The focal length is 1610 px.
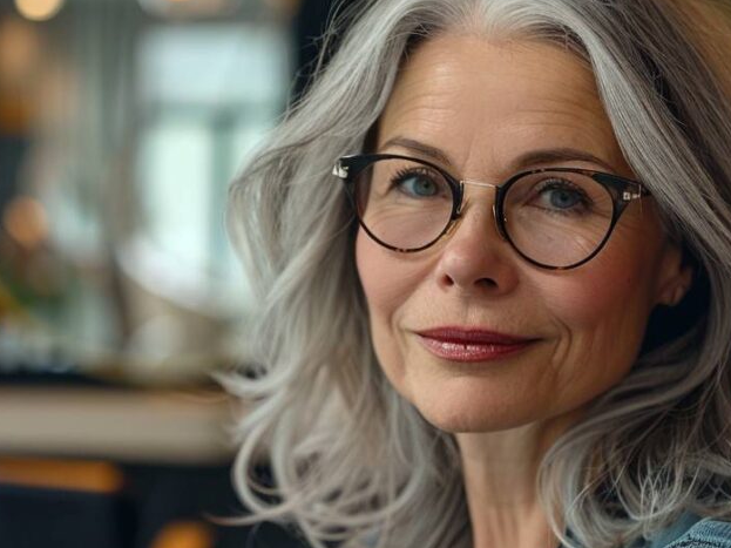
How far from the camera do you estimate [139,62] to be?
400 centimetres

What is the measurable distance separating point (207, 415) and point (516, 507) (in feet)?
7.16

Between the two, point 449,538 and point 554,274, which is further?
point 449,538

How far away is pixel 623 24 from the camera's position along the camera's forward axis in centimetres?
121

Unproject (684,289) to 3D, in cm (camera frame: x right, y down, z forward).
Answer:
(26, 1, 131)

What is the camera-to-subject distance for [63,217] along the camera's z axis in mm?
3989

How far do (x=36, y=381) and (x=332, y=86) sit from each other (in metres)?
2.77

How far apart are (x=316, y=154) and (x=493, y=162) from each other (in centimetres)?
22

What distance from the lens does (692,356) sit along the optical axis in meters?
1.31

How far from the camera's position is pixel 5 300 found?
4.00 metres

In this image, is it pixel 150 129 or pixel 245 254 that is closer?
pixel 245 254

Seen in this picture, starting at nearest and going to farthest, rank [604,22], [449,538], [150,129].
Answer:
[604,22] → [449,538] → [150,129]

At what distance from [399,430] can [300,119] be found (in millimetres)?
326

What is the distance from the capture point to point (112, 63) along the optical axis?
4005mm

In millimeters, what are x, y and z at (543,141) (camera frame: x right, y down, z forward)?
(135, -100, 1219)

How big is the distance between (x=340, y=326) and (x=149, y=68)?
2.60 metres

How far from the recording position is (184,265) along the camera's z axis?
3932 millimetres

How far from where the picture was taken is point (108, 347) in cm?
396

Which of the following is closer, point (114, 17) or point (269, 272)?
point (269, 272)

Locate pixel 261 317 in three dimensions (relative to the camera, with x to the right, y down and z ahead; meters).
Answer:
(-0.10, 0.04, 1.53)

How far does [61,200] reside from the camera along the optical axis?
399cm

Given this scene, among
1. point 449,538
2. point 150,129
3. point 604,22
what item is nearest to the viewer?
point 604,22

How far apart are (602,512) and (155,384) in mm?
2783
